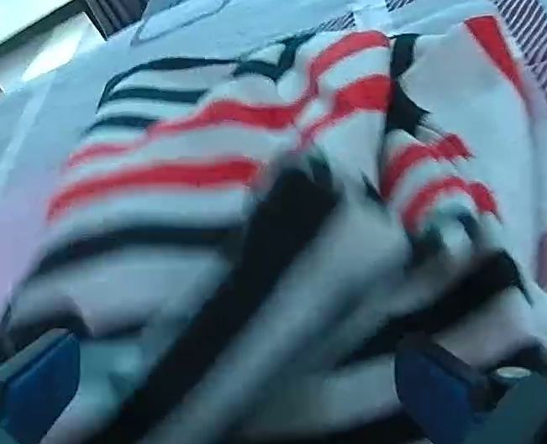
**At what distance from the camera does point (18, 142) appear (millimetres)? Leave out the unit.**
530

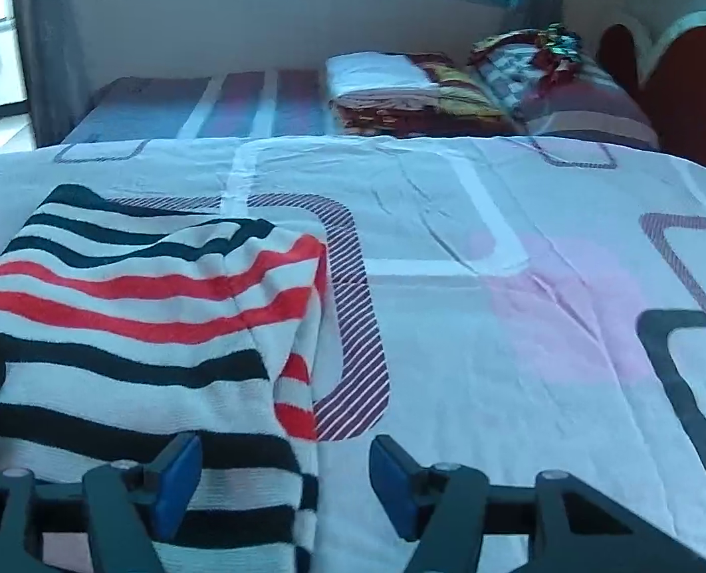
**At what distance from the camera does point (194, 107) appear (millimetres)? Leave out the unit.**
1454

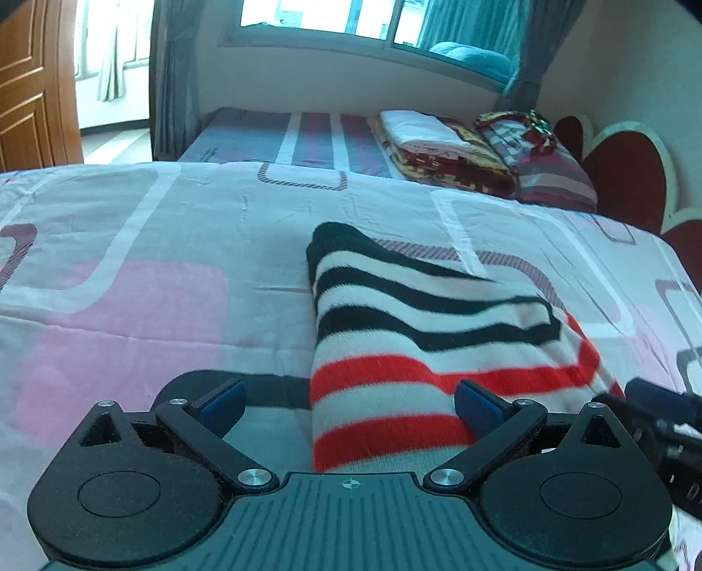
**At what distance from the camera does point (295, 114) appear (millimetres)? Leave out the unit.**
1442

